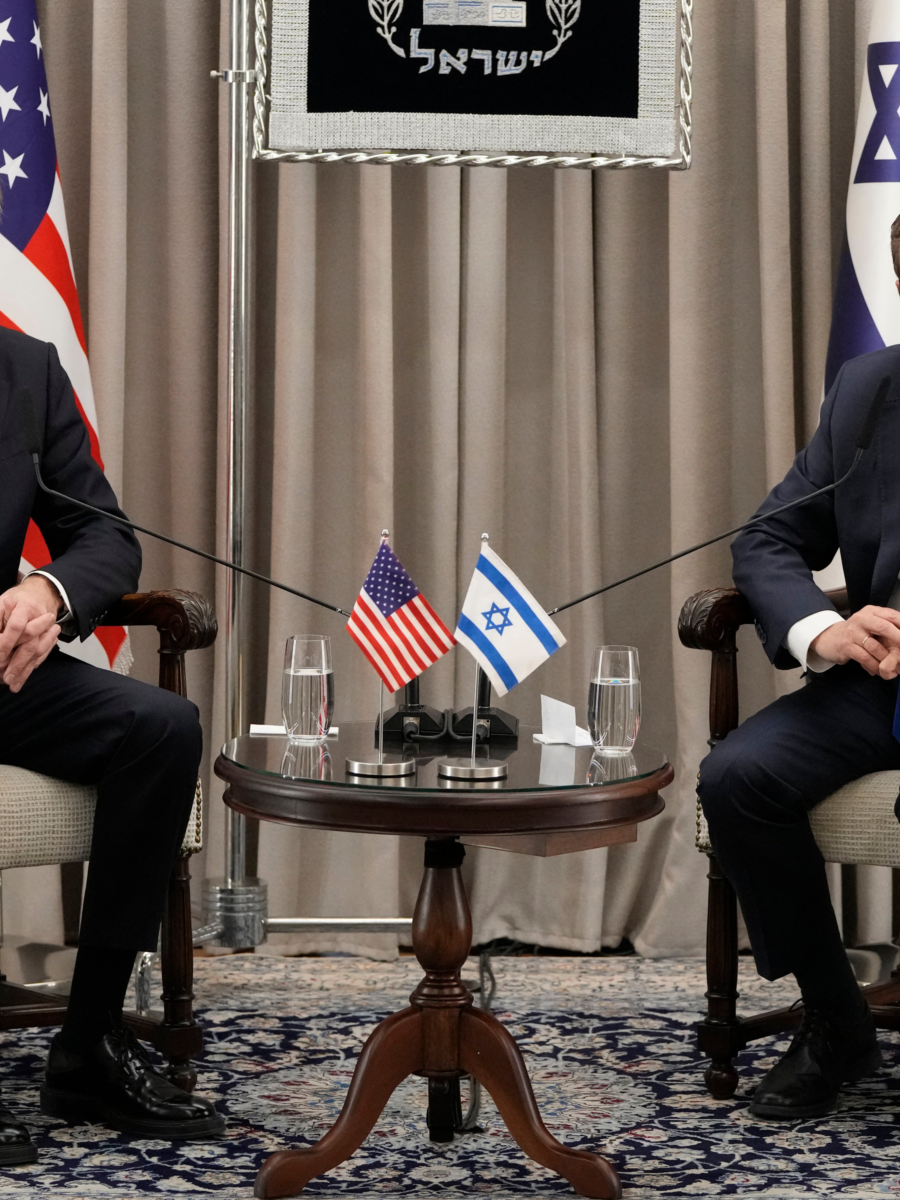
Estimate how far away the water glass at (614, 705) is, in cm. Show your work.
Edge pixels: (614, 645), (614, 751)
Actual span ≈ 14.5 cm
Apparent span = 751 - 645 = 106 px
Focal length ≈ 3900 px
Depth = focal length × actual span / apparent span = 3900 × 14.5 / 106 = 533.5 cm
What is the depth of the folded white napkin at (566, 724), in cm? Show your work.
Edge pixels: (534, 738), (591, 738)
Actual span ≈ 8.1 cm
Apparent span = 591 - 534 = 57 px
Depth = focal length × actual span / apparent span = 3900 × 8.1 / 57 = 554.2 cm
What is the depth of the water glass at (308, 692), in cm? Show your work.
Edge pixels: (308, 634), (308, 738)
Actual span ≈ 14.3 cm
Apparent span = 738 - 634 = 104 px
Depth = focal length × actual span / apparent span = 3900 × 14.3 / 104 = 536.2 cm
